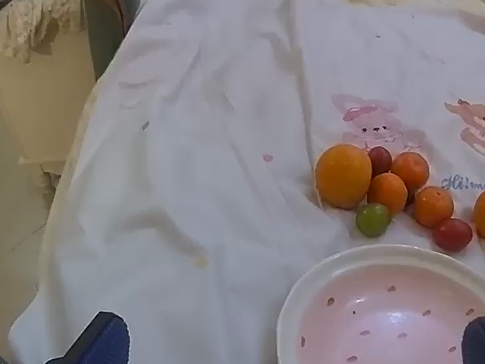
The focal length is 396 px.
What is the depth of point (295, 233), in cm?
35.0
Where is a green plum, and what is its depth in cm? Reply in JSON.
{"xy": [372, 220], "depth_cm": 36.1}
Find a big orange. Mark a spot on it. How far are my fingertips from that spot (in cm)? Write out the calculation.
Where the fingertips would meet: at (294, 308), depth ≈ 13.1 cm
Big orange: at (344, 176), depth ≈ 37.7 cm
Forward = object depth − fingertip depth = 37.7 − 13.1 = 24.6 cm
Right of the fingertips ≈ 4.7 cm
Down from the fingertips ≈ -6.2 cm
Straight-line distance = √(forward² + right² + down²) = √(24.6² + 4.7² + (-6.2)²) = 25.8 cm
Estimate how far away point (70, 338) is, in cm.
24.5
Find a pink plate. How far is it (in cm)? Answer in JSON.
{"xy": [324, 307], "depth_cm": 29.8}
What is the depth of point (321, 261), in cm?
32.8
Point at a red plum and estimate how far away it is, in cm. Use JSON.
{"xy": [453, 234], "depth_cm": 36.2}
